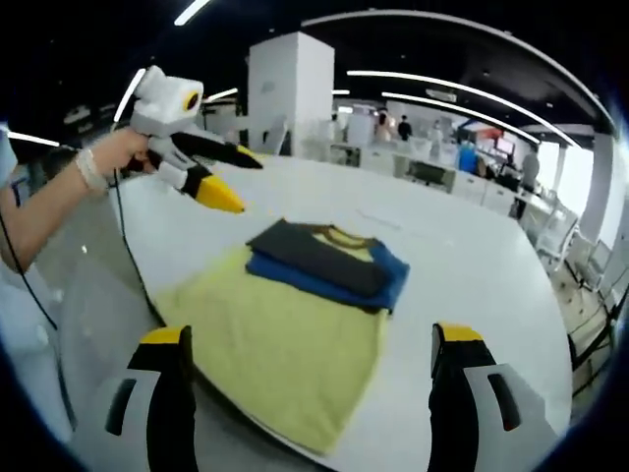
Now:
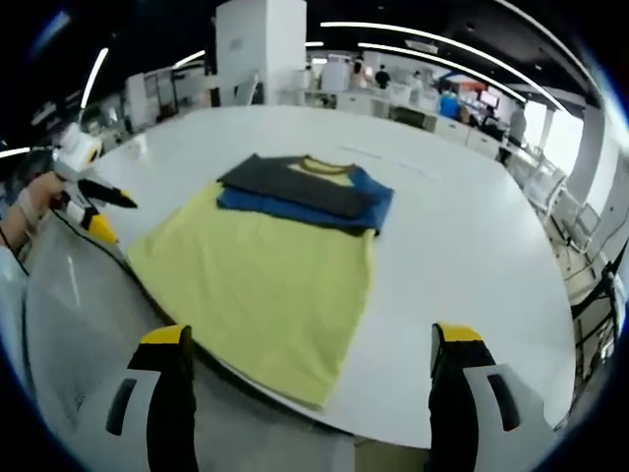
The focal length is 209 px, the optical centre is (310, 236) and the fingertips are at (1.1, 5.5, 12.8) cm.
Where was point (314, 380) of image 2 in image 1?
[320, 431]
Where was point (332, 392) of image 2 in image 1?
[337, 443]
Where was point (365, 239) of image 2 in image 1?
[379, 318]
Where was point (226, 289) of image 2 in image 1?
[251, 354]
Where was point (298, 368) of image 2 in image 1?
[309, 422]
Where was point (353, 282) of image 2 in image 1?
[364, 357]
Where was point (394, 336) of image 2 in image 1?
[395, 401]
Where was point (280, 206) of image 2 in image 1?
[304, 278]
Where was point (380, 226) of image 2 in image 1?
[394, 305]
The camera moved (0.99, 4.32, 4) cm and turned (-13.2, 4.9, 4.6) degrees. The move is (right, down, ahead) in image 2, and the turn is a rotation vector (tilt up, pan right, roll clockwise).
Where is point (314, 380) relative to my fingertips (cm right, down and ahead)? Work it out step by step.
In image 1: (320, 431)
Lens distortion: too large to triangulate
Depth by eye ≈ 16.0 cm
Right of the camera ≈ 0.3 cm
Down from the camera ≈ 13.3 cm
Offset = (right, down, depth) - fingertips = (0.3, 13.3, 16.0) - (1.1, 5.5, 12.8) = (-0.8, 7.8, 3.2) cm
Between the fingers? no
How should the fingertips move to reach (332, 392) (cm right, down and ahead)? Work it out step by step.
In image 1: (337, 443)
Lens distortion: too large to triangulate
Depth by eye ≈ 15.1 cm
Right of the camera ≈ 2.0 cm
Down from the camera ≈ 14.3 cm
Offset = (right, down, depth) - fingertips = (2.0, 14.3, 15.1) - (1.1, 5.5, 12.8) = (0.9, 8.8, 2.3) cm
Between the fingers? no
